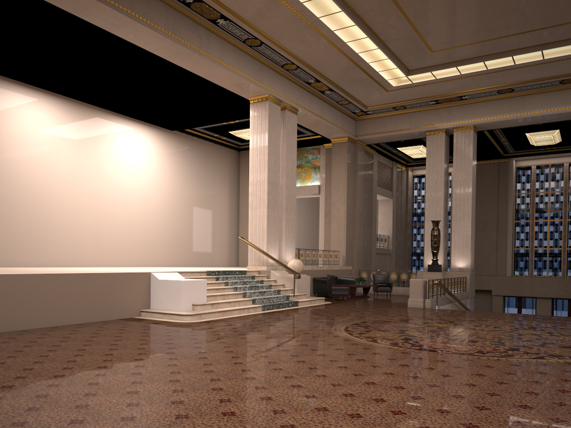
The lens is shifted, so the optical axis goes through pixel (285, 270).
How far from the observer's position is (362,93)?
17.6 meters

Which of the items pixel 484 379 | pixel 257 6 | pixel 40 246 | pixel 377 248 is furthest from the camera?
pixel 377 248

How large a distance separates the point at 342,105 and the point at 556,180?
11.6 metres

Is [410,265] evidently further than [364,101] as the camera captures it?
Yes

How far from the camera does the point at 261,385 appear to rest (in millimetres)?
4920

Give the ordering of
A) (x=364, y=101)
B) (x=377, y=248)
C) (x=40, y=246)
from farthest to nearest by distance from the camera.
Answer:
(x=377, y=248)
(x=364, y=101)
(x=40, y=246)

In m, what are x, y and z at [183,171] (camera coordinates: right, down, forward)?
(-4.14, -4.03, 19.99)

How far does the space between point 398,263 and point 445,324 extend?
15.7 metres

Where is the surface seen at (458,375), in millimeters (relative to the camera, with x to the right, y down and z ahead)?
(1928, 1173, 5488)

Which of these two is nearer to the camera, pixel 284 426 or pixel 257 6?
pixel 284 426

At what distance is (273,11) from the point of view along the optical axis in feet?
39.2

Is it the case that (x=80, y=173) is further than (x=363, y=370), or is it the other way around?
(x=80, y=173)

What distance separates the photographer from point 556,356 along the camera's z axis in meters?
6.72

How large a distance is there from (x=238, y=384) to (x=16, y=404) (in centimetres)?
197

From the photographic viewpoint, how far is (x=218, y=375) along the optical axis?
5.30 m

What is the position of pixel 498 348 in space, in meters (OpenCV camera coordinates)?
(3.20, 1.17, 7.38)

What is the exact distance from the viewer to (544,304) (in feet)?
74.5

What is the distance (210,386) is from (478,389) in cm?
265

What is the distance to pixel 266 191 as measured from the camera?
1513 cm

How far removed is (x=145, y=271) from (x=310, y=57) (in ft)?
26.7

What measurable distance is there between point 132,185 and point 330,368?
46.3 feet

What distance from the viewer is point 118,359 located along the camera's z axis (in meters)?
6.08

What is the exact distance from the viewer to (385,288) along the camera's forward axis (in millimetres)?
18467
